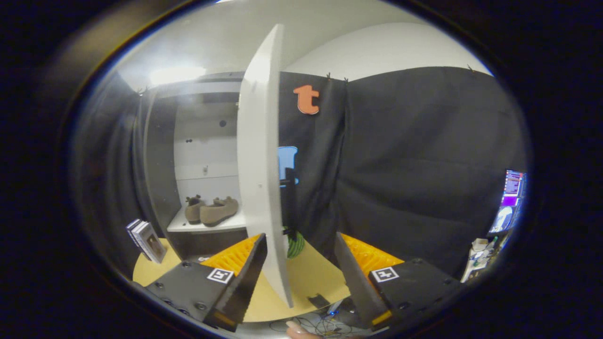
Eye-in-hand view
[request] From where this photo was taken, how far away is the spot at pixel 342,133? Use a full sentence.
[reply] The spot at pixel 342,133 appears at a camera distance of 103.8 cm.
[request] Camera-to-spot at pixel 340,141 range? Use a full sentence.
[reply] Along the camera's viewing axis, the spot at pixel 340,141 is 104.7 cm out.
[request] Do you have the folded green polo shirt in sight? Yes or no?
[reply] No.
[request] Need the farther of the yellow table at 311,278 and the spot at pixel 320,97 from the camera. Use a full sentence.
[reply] From the camera's viewpoint, the farther of the yellow table at 311,278 and the spot at pixel 320,97 is the spot at pixel 320,97.
